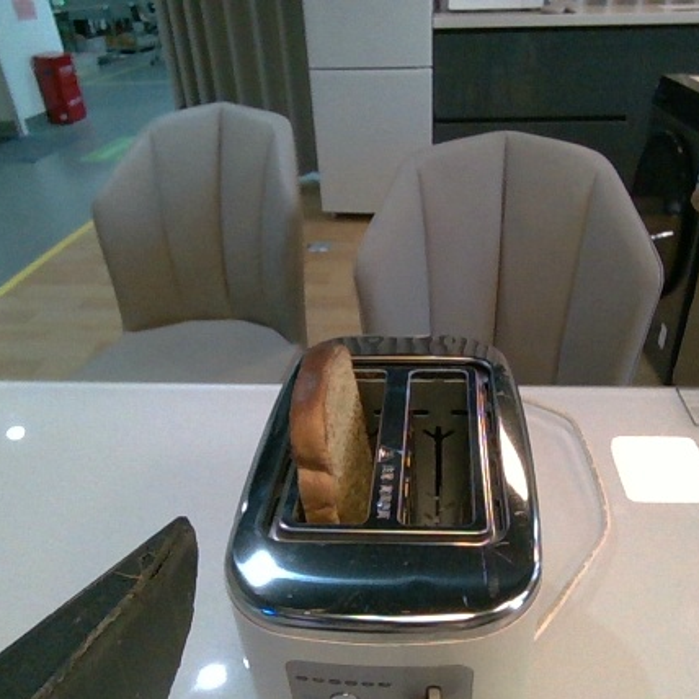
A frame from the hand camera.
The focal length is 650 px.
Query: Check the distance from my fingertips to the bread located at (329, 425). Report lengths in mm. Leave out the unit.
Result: 241
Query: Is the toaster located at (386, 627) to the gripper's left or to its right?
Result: left
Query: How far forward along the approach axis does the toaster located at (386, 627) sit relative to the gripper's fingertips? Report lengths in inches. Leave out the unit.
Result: 4.4
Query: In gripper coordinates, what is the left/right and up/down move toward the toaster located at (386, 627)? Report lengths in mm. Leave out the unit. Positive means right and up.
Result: -18, -149
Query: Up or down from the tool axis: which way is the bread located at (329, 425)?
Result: down
